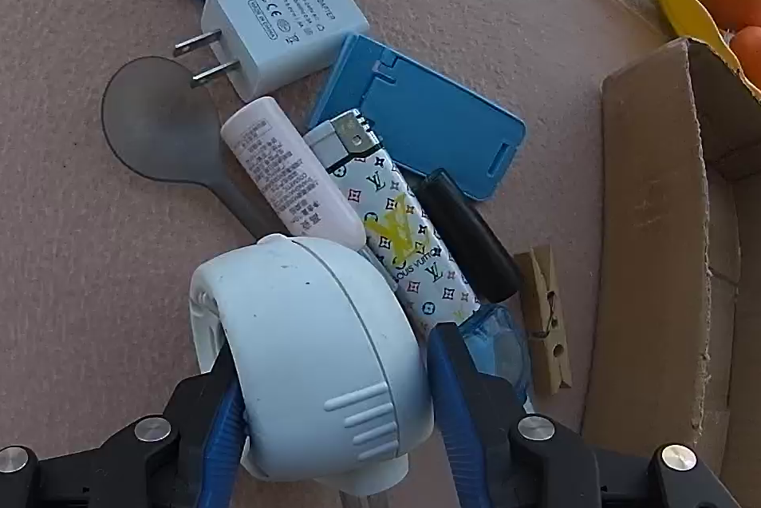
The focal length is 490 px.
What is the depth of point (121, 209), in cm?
13.7
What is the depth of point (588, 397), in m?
0.183
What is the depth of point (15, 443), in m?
0.108
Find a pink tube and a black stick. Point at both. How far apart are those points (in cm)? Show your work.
Pink tube: at (287, 176), depth ~ 14.6 cm
Black stick: at (466, 232), depth ~ 16.5 cm
Difference in the image plane ~ 6.1 cm
Depth difference = 16.5 - 14.6 = 1.9 cm
Distance = sqrt(difference in the image plane**2 + depth difference**2) = sqrt(6.1**2 + 1.9**2) = 6.4 cm
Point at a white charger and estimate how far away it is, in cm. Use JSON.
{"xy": [282, 24], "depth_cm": 14.6}
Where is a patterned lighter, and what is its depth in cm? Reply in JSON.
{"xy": [395, 221], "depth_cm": 15.6}
